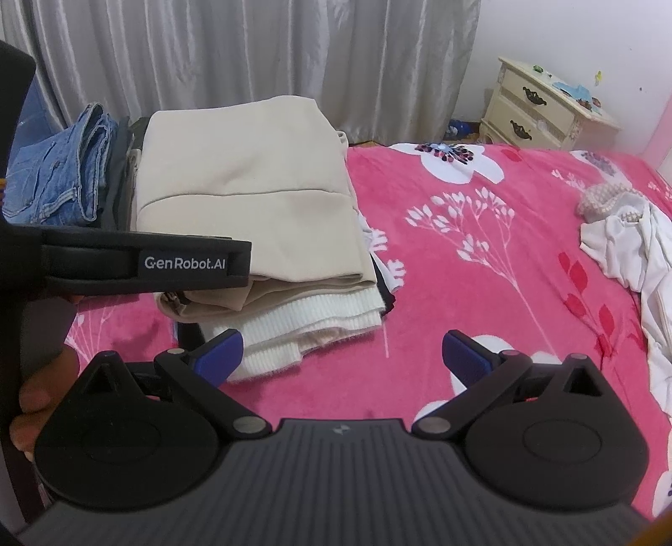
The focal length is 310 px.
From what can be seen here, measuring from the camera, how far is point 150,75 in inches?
39.43

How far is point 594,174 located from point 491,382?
93.5 centimetres

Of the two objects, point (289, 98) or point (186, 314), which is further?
point (289, 98)

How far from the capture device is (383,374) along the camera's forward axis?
1.068 ft

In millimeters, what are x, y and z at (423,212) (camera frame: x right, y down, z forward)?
(124, -81, 480)

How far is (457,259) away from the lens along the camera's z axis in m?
0.427

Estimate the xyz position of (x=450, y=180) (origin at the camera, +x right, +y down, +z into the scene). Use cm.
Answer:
(19.3, -15.1, 53.7)

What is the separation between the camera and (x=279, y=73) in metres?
1.163

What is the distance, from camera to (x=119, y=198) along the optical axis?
1.068ft

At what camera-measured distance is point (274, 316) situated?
0.950 ft

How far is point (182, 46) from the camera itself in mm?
970

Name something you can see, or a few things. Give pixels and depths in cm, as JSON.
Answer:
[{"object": "bed", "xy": [525, 261], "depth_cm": 43.9}]

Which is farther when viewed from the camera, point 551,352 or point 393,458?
point 551,352

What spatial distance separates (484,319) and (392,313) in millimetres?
124

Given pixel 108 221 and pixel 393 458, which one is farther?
pixel 108 221

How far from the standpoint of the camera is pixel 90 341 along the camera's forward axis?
0.296 metres

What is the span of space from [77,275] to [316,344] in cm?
24.5

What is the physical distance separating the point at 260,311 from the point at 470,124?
5.945 feet
